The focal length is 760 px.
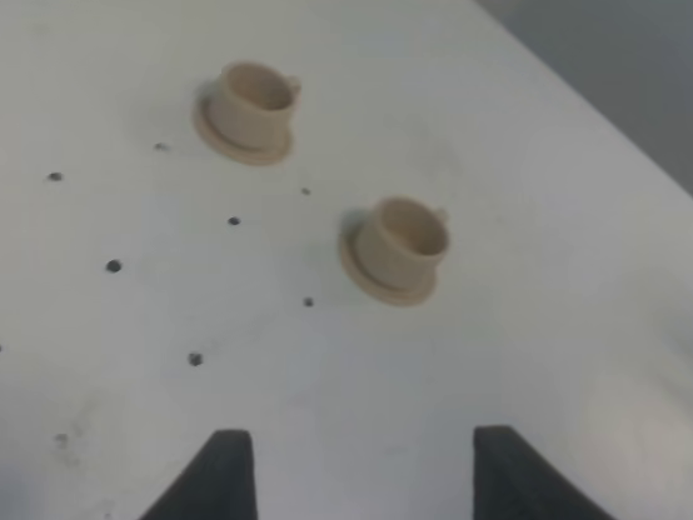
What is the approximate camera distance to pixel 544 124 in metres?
0.638

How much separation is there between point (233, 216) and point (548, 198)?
0.254 metres

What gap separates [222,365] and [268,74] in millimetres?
196

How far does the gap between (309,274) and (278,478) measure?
128mm

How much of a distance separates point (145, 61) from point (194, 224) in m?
0.138

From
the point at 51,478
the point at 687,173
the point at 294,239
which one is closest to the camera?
the point at 51,478

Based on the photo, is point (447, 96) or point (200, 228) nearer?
point (200, 228)

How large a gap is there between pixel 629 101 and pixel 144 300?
76.2cm

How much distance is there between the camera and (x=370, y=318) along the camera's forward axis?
1.488 ft

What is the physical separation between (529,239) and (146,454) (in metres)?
0.311

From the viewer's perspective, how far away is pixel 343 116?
554 millimetres

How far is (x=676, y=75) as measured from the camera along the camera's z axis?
916 mm

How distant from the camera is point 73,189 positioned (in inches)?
17.06

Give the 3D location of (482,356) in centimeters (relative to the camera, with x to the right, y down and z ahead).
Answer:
(8.3, 5.9, 46.8)

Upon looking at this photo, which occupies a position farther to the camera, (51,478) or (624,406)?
(624,406)

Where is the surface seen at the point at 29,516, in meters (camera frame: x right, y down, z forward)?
(-0.135, 0.109, 0.328)

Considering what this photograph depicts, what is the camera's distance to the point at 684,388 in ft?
1.685

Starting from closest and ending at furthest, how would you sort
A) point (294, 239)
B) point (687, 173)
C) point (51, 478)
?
point (51, 478), point (294, 239), point (687, 173)

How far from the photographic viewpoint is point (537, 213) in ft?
1.863

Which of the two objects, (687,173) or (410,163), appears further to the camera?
(687,173)

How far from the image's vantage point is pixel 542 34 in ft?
3.320

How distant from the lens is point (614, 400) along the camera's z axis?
48.5 centimetres

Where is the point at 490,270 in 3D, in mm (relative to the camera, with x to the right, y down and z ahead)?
(98, 7, 515)
